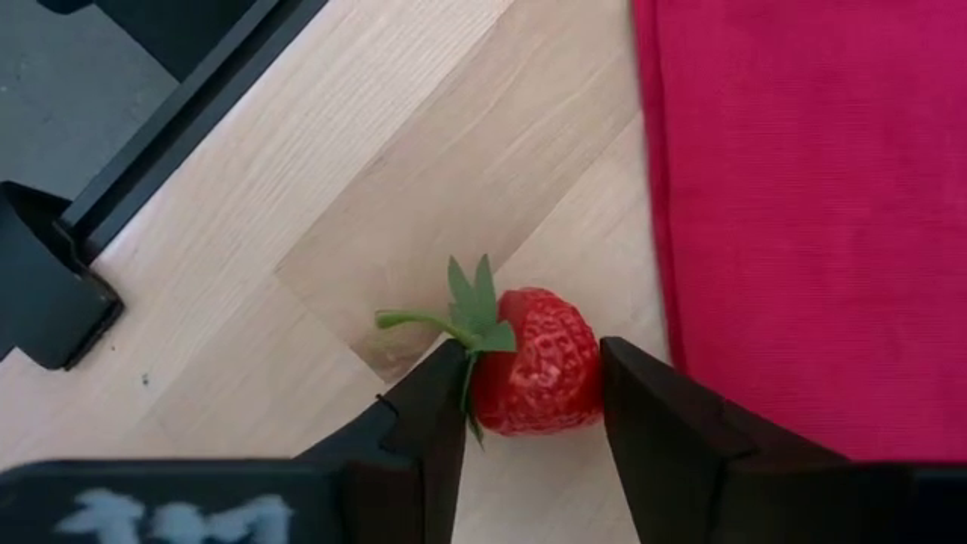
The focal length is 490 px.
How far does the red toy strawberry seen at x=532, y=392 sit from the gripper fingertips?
19mm
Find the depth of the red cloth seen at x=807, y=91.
116mm
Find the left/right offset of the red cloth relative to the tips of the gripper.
Right 67mm
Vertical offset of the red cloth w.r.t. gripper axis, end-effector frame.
Up 56mm
